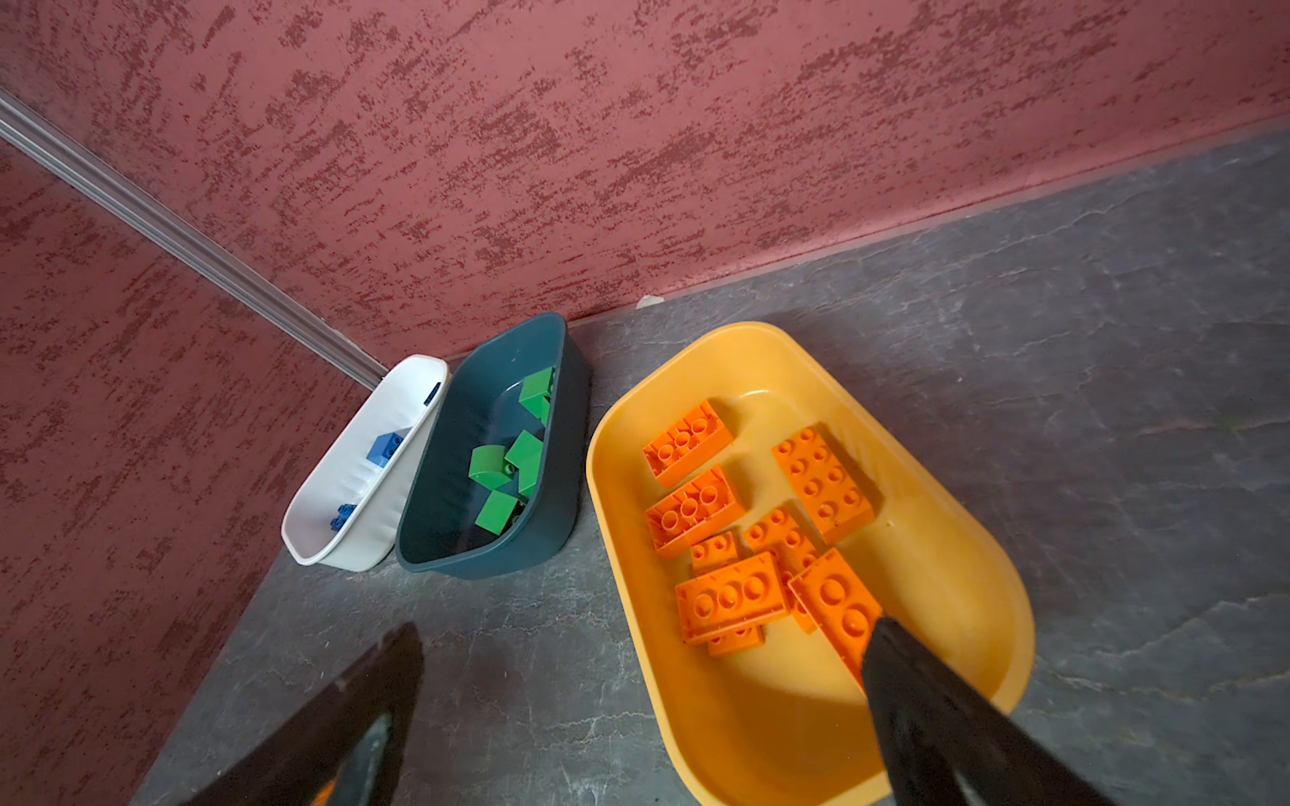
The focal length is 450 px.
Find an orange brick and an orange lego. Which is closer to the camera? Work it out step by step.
Orange brick: pixel (701, 508), depth ≈ 31.1 cm
Orange lego: pixel (840, 510), depth ≈ 26.1 cm
Compare the depths: 26.1 < 31.1
Answer: orange lego
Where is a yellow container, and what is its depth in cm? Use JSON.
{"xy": [763, 714], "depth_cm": 24.4}
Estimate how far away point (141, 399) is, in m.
0.585
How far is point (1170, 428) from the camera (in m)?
0.224
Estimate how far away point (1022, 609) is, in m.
0.167
